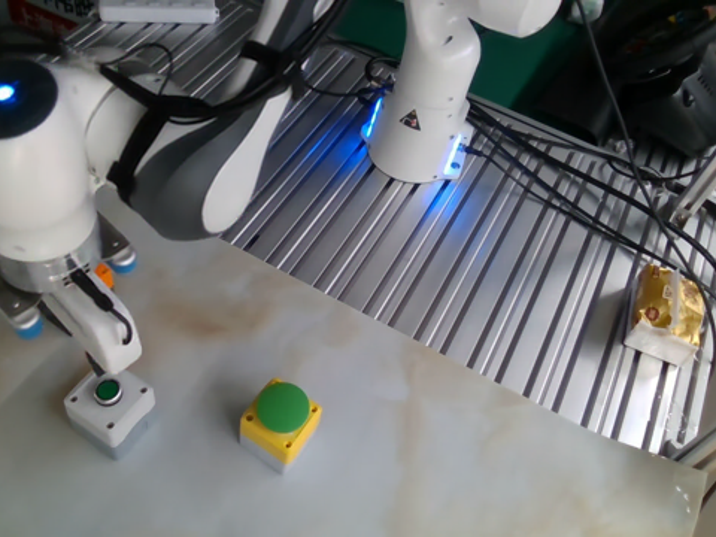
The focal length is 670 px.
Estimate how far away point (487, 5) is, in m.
0.850
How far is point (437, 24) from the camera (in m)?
0.945
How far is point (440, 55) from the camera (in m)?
0.953
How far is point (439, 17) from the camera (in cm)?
94.2
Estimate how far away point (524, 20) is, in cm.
84.4
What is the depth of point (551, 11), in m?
0.850
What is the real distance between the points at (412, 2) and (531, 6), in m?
0.168
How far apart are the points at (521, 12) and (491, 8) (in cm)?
3.8
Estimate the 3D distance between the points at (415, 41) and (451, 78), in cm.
7.5
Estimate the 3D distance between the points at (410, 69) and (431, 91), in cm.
4.5
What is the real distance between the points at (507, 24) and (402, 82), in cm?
20.2
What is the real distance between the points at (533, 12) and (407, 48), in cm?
20.0
